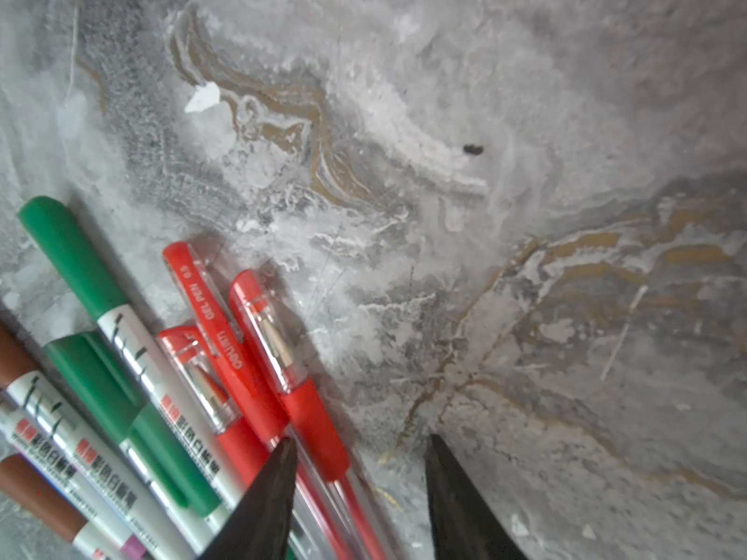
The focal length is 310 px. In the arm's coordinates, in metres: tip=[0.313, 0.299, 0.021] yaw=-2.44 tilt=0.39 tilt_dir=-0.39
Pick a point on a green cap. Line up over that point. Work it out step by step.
Green cap: at (49, 222)
Where the gripper would land: (369, 440)
Gap right in the picture ~ -0.106 m
Gap up in the picture ~ 0.065 m
Picture right, in the arm's axes = (cos(yaw), sin(yaw)) = (cos(-2.44), sin(-2.44)) = (-0.764, -0.645)
Picture up, in the arm's axes = (-sin(yaw), cos(yaw)) = (0.645, -0.764)
Move = gap right * picture right + gap up * picture up = -0.106 * (-0.764, -0.645) + 0.065 * (0.645, -0.764) = (0.123, 0.019) m
New position = tip + move = (0.313, 0.299) + (0.123, 0.019) = (0.436, 0.318) m
Length of the move = sqrt(0.123**2 + 0.019**2) = 0.124 m
Lined up already (within 0.02 m)? 0.124 >= 0.02, so no
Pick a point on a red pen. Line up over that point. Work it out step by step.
Red pen: at (270, 345)
Where the gripper would land: (369, 440)
Gap right in the picture ~ -0.030 m
Gap up in the picture ~ 0.031 m
Picture right, in the arm's axes = (cos(yaw), sin(yaw)) = (cos(-2.44), sin(-2.44)) = (-0.764, -0.645)
Picture up, in the arm's axes = (-sin(yaw), cos(yaw)) = (0.645, -0.764)
Move = gap right * picture right + gap up * picture up = -0.030 * (-0.764, -0.645) + 0.031 * (0.645, -0.764) = (0.043, -0.004) m
New position = tip + move = (0.313, 0.299) + (0.043, -0.004) = (0.356, 0.295) m
Length of the move = sqrt(0.043**2 + (-0.004)**2) = 0.043 m
Lined up already (within 0.02 m)? 0.043 >= 0.02, so no
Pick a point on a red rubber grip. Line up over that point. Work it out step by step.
Red rubber grip: at (304, 407)
Where the gripper would land: (369, 440)
Gap right in the picture ~ -0.019 m
Gap up in the picture ~ 0.013 m
Picture right, in the arm's axes = (cos(yaw), sin(yaw)) = (cos(-2.44), sin(-2.44)) = (-0.764, -0.645)
Picture up, in the arm's axes = (-sin(yaw), cos(yaw)) = (0.645, -0.764)
Move = gap right * picture right + gap up * picture up = -0.019 * (-0.764, -0.645) + 0.013 * (0.645, -0.764) = (0.023, 0.002) m
New position = tip + move = (0.313, 0.299) + (0.023, 0.002) = (0.336, 0.301) m
Length of the move = sqrt(0.023**2 + 0.002**2) = 0.023 m
Lined up already (within 0.02 m)? 0.023 >= 0.02, so no
